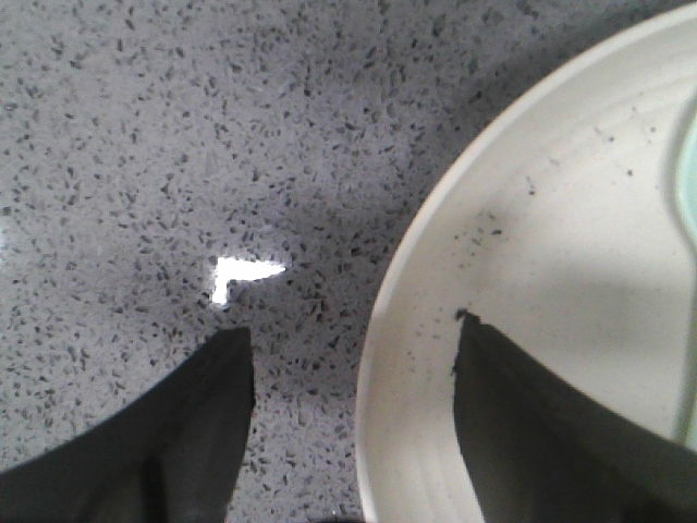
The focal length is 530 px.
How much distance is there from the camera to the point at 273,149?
15.1 cm

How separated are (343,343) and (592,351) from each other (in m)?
0.069

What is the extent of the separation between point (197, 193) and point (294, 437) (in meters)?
0.077

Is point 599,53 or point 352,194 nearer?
point 599,53

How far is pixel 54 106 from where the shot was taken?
0.155 m

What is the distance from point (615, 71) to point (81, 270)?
0.153 m

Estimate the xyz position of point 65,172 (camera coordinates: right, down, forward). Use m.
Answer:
(-0.082, -0.019, 0.156)

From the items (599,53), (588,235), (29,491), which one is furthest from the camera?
(588,235)

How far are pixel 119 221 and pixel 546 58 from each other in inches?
5.02

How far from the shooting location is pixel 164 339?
0.521 ft

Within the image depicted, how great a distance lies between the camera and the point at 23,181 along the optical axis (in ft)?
0.517

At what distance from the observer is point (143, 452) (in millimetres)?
70

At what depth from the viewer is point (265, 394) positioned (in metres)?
0.158

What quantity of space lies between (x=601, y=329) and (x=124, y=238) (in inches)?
5.41

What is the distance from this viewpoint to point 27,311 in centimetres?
16.2

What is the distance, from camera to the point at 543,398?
3.35 inches

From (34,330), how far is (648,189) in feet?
0.587

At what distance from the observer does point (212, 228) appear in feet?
0.506

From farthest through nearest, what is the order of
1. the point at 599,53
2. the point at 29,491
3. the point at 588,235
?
the point at 588,235 → the point at 599,53 → the point at 29,491

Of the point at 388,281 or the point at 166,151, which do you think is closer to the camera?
the point at 388,281

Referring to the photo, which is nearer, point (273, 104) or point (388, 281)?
point (388, 281)

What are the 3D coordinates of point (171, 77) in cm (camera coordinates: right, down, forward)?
(-5.0, -4.5, 15.1)

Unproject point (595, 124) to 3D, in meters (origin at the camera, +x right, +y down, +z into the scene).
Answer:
(0.062, -0.028, 0.136)
